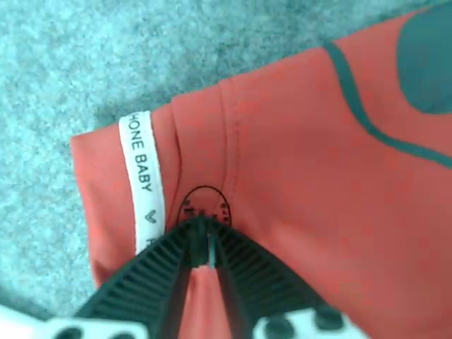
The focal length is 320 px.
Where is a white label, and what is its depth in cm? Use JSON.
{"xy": [135, 126], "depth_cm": 11.0}
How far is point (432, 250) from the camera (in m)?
0.117
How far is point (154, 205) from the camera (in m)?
0.116
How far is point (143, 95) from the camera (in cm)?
11.9
